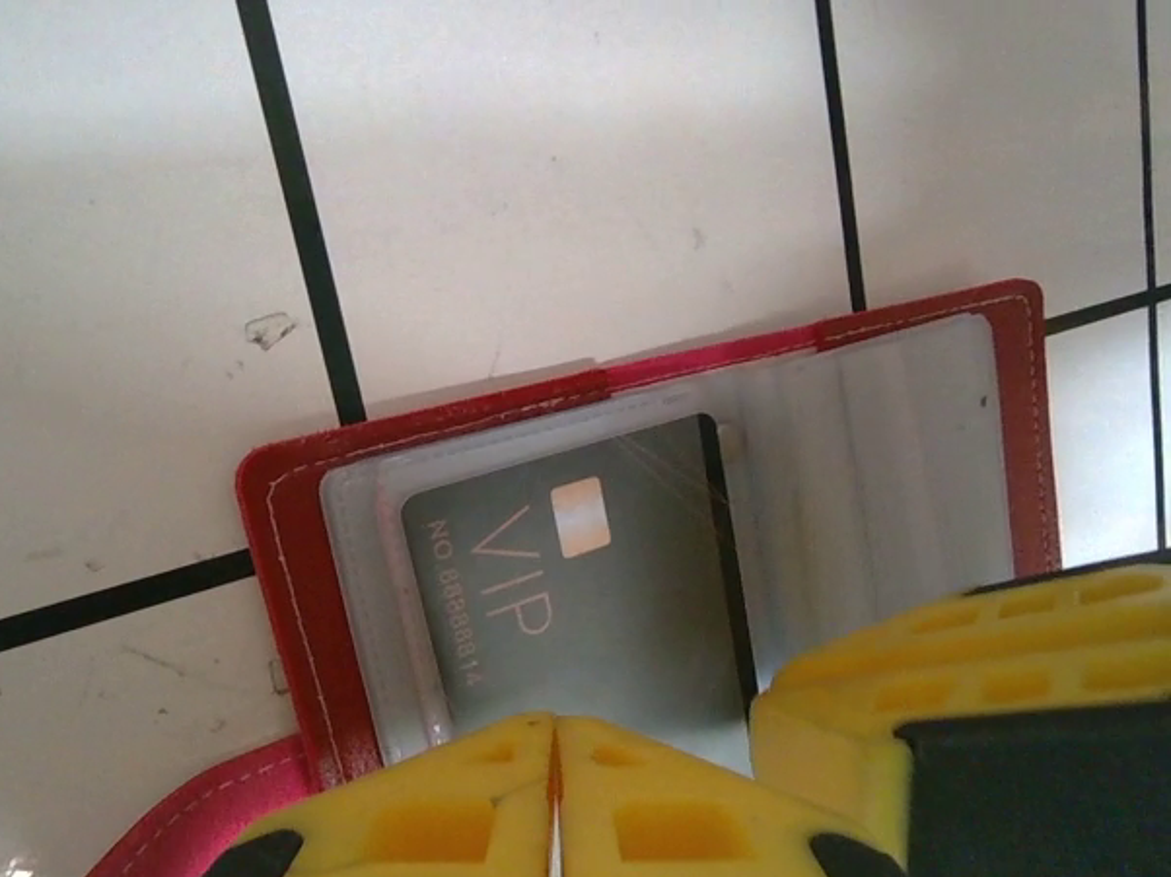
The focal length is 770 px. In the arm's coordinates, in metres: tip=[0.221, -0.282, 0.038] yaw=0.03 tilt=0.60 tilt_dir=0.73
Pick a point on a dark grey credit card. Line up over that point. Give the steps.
Dark grey credit card: at (588, 584)
Where the gripper would land: (487, 692)
Offset right in the image ≈ 0.016 m
Offset up in the image ≈ 0.015 m
Image right, in the arm's axes = (cos(yaw), sin(yaw)) = (cos(0.03), sin(0.03)) = (1.000, 0.030)
Image up, in the arm's axes = (-sin(yaw), cos(yaw)) = (-0.030, 1.000)
Move = offset right · image right + offset up · image up = 0.016 · (1.000, 0.030) + 0.015 · (-0.030, 1.000) = (0.016, 0.015) m
Target = tip + move = (0.221, -0.282) + (0.016, 0.015) = (0.237, -0.267) m
Distance to move = √(0.016² + 0.015²) = 0.022 m
Lined up before the move (within 0.02 m)? 0.022 ≥ 0.02, so no
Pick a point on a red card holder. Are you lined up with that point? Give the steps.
Red card holder: at (296, 564)
Where the gripper would land: (487, 692)
Offset right in the image ≈ -0.026 m
Offset up in the image ≈ 0.021 m
Image right, in the arm's axes = (cos(yaw), sin(yaw)) = (cos(0.03), sin(0.03)) = (1.000, 0.030)
Image up, in the arm's axes = (-sin(yaw), cos(yaw)) = (-0.030, 1.000)
Move = offset right · image right + offset up · image up = -0.026 · (1.000, 0.030) + 0.021 · (-0.030, 1.000) = (-0.027, 0.020) m
Target = tip + move = (0.221, -0.282) + (-0.027, 0.020) = (0.194, -0.262) m
Distance to move = √((-0.027)² + 0.020²) = 0.034 m
Lined up (within 0.02 m)? 0.034 ≥ 0.02, so no
